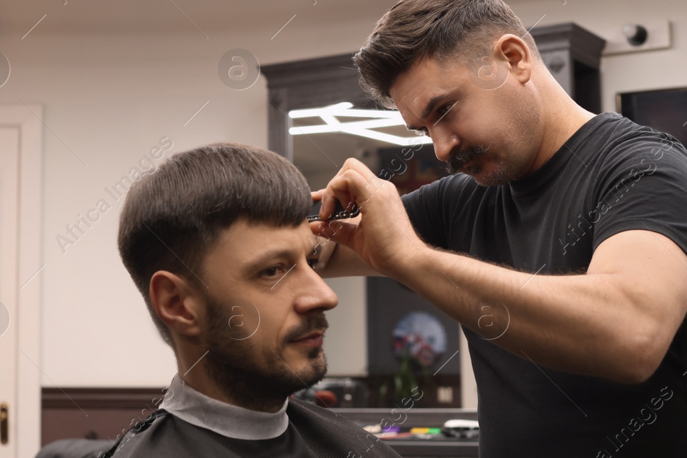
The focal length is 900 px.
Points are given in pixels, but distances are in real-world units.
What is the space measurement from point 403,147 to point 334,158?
335mm

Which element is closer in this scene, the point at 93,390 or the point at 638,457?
the point at 638,457

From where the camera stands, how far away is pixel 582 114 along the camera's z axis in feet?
5.32

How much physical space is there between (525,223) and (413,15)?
16.7 inches

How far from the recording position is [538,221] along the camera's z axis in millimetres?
1573

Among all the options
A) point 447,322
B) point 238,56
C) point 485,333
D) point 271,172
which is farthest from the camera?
point 238,56

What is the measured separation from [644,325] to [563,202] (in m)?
0.36

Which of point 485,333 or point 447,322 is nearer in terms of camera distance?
point 485,333

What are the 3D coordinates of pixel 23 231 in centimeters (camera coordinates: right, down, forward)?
(-165, 1, 470)

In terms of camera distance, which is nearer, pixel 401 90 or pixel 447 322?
pixel 401 90

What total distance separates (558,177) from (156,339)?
3.38 meters

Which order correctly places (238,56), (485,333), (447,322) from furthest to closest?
(238,56), (447,322), (485,333)

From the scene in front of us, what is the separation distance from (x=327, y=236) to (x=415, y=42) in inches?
15.0

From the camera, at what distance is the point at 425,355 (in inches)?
156

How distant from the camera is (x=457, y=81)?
5.16 feet

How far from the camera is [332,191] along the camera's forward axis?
1.49 m

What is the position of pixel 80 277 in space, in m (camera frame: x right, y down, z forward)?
(-1.35, 0.25, 4.69)

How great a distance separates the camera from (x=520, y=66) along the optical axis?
5.28 ft

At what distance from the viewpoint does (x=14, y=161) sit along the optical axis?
15.5 ft

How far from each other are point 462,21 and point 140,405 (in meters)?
3.48

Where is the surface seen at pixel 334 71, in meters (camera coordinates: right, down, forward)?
(-0.04, -0.72, 4.12)

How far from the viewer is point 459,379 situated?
390cm

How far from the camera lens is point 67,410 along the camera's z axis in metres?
4.63
